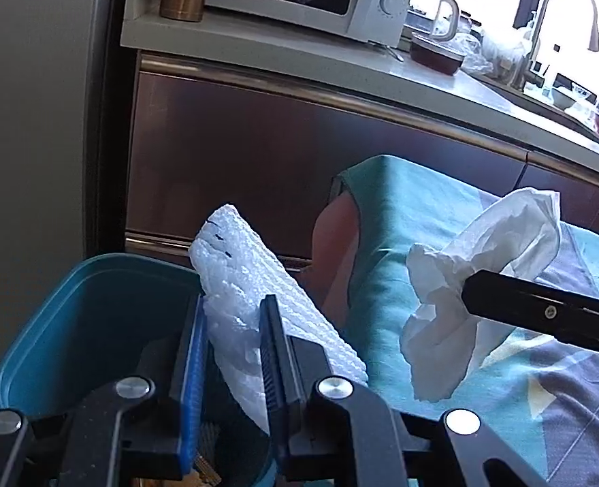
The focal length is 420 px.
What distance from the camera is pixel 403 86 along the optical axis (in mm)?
616

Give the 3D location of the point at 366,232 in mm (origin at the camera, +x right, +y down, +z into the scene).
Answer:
(68, -10, 419)

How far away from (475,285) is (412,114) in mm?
542

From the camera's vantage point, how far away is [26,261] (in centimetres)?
58.9

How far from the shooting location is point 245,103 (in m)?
0.59

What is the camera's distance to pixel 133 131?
1.952 feet

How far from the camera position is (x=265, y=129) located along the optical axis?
62.2 centimetres

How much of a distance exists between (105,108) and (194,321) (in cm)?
54.7

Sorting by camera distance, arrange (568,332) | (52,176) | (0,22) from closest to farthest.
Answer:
(568,332) < (0,22) < (52,176)

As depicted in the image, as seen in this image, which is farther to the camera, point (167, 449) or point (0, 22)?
point (0, 22)

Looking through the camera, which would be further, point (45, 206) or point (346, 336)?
point (45, 206)

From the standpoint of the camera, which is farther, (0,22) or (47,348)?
(0,22)

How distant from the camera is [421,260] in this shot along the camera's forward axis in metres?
0.18

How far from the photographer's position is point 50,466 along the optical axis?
0.06 m

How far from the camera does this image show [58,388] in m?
0.29

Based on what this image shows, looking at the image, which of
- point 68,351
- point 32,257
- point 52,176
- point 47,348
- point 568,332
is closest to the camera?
point 568,332

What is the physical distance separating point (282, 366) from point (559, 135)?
0.87 m

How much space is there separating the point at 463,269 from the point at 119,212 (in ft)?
2.12

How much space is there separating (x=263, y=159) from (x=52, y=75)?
345 mm

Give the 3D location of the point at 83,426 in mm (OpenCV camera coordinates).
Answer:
(-38, 35, 65)

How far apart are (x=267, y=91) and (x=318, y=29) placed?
11.09 inches

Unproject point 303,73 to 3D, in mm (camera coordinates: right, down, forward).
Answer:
(12, -247, 579)

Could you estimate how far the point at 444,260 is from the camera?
17.7 cm
